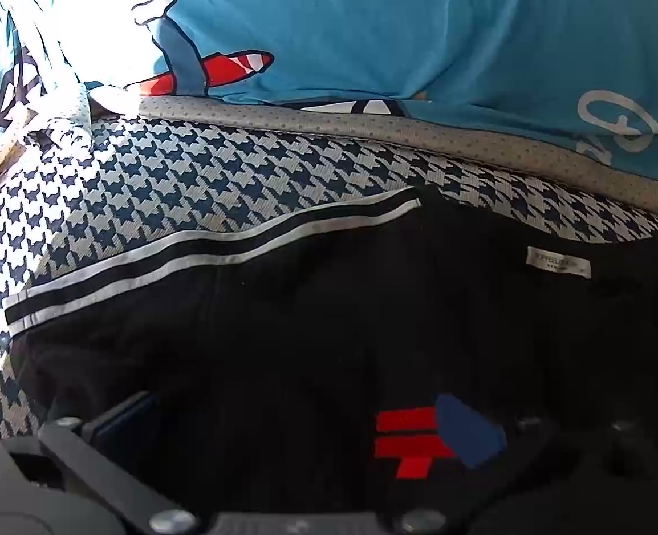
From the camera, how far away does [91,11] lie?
0.314 metres

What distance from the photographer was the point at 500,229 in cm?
24.0

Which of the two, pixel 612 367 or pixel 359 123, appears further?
pixel 359 123

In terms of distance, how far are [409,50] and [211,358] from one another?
0.261 metres

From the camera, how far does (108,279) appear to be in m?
0.216

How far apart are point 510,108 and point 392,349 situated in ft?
0.721

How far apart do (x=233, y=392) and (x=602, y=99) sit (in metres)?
0.331

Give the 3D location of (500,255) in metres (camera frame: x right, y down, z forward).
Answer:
(0.096, -0.008, 0.226)

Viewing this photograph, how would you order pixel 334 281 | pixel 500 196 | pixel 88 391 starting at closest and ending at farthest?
pixel 88 391 < pixel 334 281 < pixel 500 196

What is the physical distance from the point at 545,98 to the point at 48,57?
0.467 m

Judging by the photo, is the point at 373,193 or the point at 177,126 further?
the point at 177,126

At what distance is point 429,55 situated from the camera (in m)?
0.291

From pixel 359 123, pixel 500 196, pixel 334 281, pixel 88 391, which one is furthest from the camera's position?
pixel 359 123

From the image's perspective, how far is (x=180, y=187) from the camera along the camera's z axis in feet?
0.881

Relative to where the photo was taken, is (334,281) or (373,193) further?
(373,193)

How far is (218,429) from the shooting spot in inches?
6.57

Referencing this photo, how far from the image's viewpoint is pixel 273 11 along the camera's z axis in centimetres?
29.8

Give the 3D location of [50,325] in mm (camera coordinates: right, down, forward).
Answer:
(-152, 30, 196)

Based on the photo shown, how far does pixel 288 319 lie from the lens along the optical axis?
0.202 m

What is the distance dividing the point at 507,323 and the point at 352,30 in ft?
0.792

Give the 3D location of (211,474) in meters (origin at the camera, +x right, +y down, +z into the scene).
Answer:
(-0.047, 0.084, 0.154)

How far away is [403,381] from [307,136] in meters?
0.197

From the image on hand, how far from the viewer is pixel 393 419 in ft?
0.572
